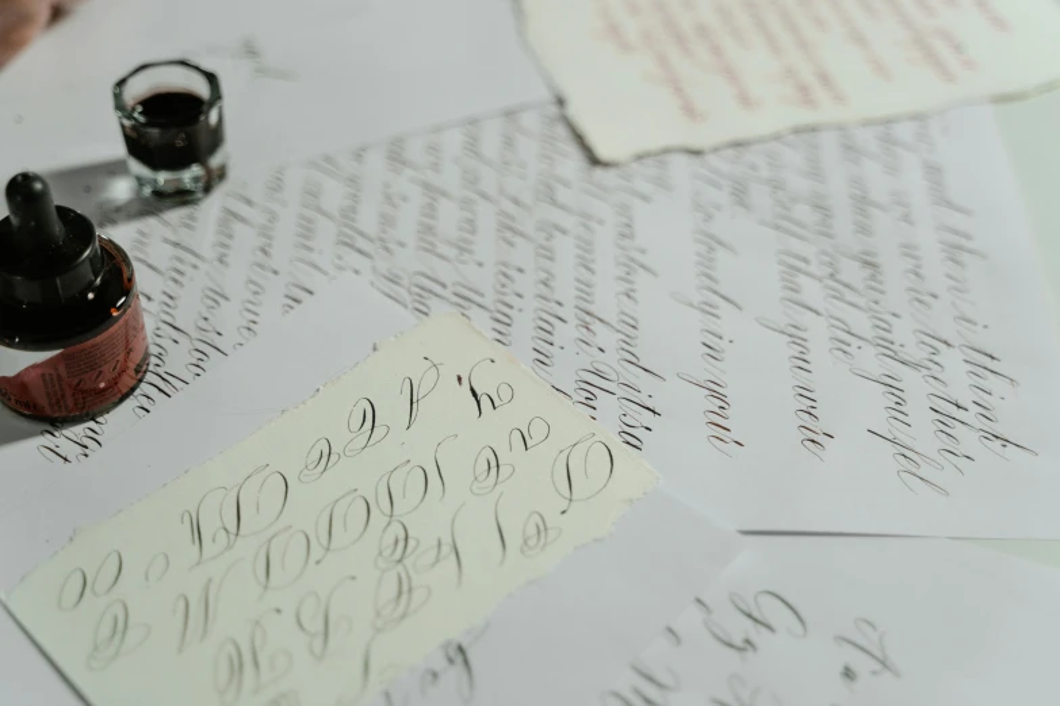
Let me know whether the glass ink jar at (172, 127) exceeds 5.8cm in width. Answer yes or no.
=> no
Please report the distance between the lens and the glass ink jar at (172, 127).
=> 48.3cm
